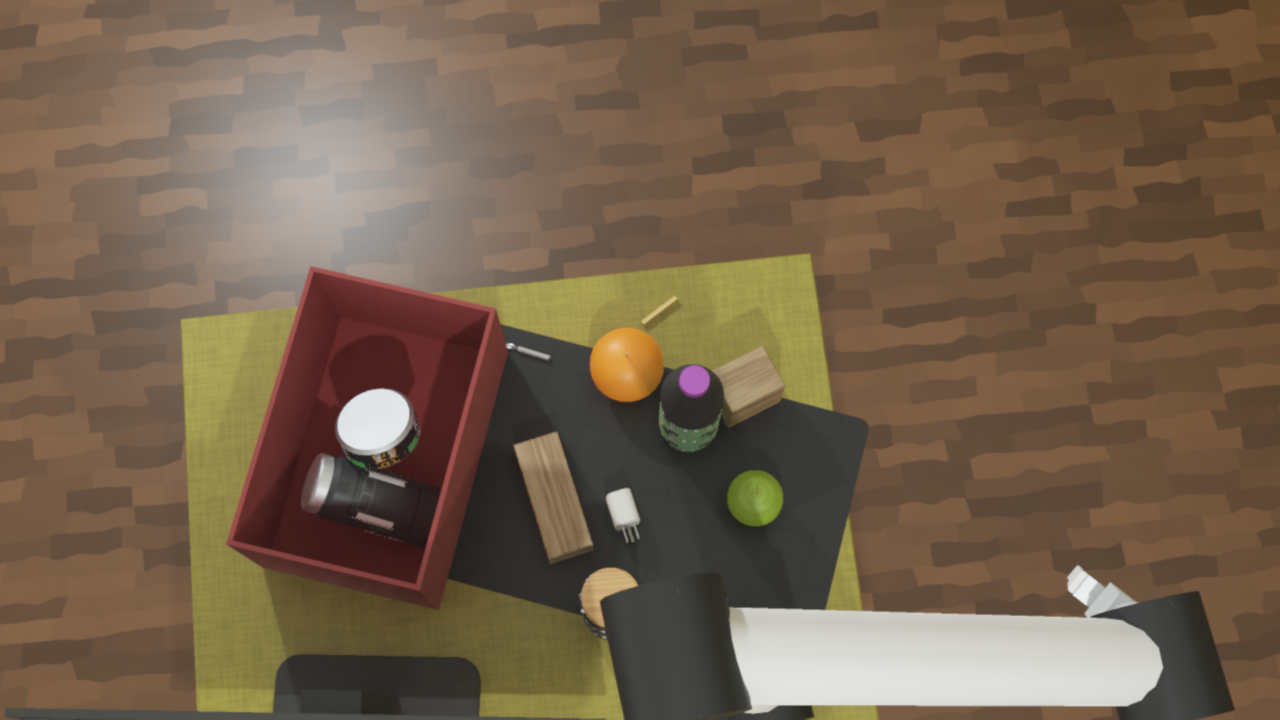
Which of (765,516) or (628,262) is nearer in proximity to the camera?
(765,516)

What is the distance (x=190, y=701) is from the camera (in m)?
2.51

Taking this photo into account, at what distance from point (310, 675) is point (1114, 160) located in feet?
5.35

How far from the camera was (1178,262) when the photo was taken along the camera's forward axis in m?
2.69

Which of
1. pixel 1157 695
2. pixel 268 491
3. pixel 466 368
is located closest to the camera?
pixel 1157 695

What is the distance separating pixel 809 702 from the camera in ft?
3.89

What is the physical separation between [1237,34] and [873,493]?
39.98 inches

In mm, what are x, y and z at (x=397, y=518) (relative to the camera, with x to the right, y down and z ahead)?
(-256, 167, 1751)

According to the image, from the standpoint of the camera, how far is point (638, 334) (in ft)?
5.98

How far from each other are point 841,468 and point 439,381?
461 millimetres

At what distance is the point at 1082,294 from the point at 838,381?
42.4cm

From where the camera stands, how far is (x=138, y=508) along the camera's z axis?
258.4 cm

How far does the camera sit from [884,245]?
270.1 cm

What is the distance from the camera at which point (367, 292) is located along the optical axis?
175.9 centimetres

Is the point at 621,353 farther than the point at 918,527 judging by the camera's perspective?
No

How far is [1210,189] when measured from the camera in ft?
8.95

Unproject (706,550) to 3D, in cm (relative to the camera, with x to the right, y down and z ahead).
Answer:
(7.3, 21.0, 182.5)
